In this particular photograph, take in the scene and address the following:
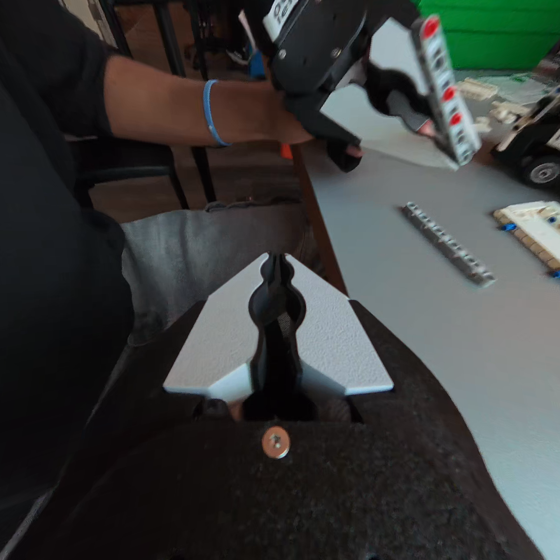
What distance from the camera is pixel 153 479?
4.4cm

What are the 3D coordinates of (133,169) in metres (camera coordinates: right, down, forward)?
(-0.201, -0.152, 0.322)

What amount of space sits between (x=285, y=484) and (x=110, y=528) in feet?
0.097

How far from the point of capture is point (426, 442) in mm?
53

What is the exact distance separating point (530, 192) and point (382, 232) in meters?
0.170

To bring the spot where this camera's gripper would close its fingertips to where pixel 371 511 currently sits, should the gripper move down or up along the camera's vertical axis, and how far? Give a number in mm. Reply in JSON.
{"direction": "down", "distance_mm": 55}

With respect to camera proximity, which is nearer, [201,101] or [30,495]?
[30,495]

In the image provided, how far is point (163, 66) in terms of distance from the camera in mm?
2537

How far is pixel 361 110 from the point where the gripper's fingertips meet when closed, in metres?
0.118

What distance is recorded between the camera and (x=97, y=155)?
1.075ft

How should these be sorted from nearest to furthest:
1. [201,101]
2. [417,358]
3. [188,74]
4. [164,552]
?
[164,552], [417,358], [201,101], [188,74]

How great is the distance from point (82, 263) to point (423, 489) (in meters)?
0.270

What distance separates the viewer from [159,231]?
35.7cm

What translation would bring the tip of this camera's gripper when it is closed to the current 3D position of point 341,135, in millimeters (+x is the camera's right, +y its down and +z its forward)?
(45, -89, 18)

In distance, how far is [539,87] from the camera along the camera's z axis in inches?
15.58

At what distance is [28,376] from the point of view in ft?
0.525

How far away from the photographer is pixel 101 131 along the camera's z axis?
317 millimetres

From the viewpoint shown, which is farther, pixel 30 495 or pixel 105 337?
pixel 105 337

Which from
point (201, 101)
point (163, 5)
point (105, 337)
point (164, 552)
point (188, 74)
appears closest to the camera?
point (164, 552)

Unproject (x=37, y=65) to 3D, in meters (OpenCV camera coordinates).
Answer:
(-0.241, -0.213, 0.233)

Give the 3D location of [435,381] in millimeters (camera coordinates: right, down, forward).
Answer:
(43, 28, 65)

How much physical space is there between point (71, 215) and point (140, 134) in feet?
0.582

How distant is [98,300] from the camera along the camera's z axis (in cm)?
22.5

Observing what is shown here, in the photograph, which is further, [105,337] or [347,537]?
[105,337]

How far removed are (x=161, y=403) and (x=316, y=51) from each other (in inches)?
9.03

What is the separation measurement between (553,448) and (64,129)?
523 mm

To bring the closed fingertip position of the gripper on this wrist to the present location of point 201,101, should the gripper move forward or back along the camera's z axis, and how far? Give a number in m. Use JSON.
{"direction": "forward", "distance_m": 0.127}
